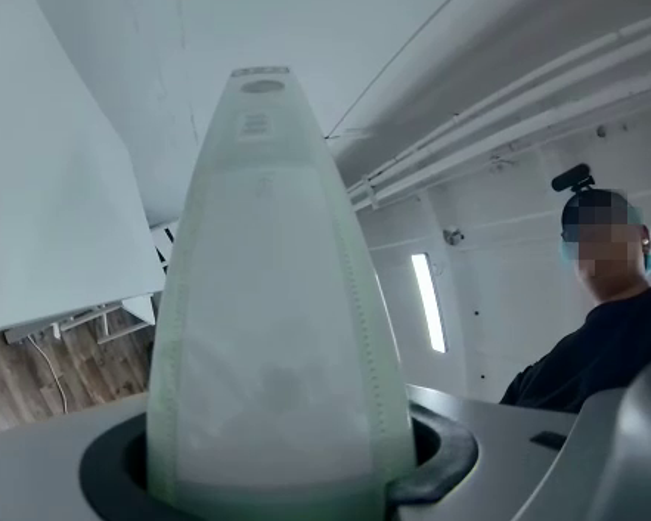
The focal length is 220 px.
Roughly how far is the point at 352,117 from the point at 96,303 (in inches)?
65.09

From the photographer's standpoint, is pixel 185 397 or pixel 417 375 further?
pixel 417 375

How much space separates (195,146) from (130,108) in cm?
46.3

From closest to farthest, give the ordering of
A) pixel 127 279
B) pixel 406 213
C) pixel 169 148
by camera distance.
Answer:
pixel 127 279 < pixel 169 148 < pixel 406 213

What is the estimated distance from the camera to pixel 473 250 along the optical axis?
6.901 feet

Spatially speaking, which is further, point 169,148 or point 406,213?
point 406,213

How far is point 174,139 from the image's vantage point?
2.997 feet

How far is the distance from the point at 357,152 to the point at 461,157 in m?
0.915

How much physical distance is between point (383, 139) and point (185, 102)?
1.562 m

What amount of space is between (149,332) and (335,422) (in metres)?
2.348

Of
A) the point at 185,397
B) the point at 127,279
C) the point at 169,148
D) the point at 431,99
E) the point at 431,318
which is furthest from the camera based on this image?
the point at 431,318

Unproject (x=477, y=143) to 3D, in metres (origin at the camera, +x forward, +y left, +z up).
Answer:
(1.140, -0.901, 0.670)

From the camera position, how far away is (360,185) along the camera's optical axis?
2.067m

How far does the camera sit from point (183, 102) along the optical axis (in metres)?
0.730

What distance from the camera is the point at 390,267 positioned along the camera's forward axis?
2878mm

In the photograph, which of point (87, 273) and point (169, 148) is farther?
point (169, 148)

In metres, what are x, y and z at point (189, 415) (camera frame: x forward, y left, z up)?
(0.054, 0.042, -0.050)

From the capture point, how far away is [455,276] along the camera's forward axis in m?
2.298

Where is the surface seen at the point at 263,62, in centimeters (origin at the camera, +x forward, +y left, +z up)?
(74.0, 22.2, 83.6)

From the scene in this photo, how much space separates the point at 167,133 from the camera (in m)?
0.844

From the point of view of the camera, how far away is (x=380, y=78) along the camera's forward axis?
43.07 inches

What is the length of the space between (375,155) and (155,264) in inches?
81.30

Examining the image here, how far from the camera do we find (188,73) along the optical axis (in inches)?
23.83
